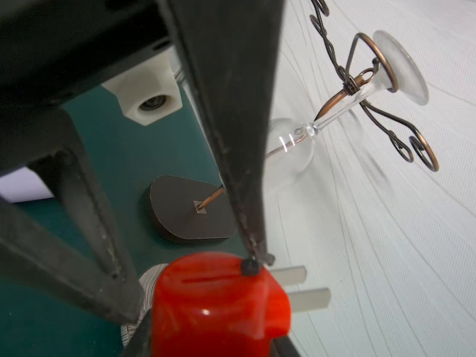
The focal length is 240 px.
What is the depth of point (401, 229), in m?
0.385
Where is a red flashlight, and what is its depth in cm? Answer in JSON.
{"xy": [206, 302], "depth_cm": 6.9}
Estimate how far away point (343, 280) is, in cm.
44.2
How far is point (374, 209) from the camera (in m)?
0.410
